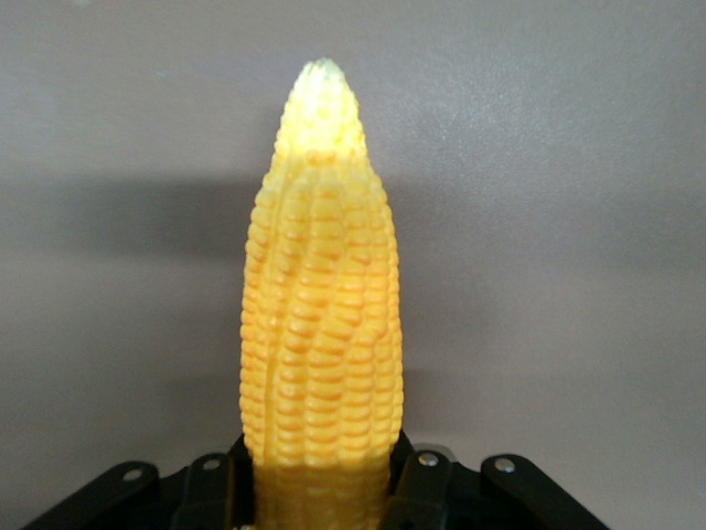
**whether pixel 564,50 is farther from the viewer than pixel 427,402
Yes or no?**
no

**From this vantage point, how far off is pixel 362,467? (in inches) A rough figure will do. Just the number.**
4

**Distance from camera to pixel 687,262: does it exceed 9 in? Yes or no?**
no

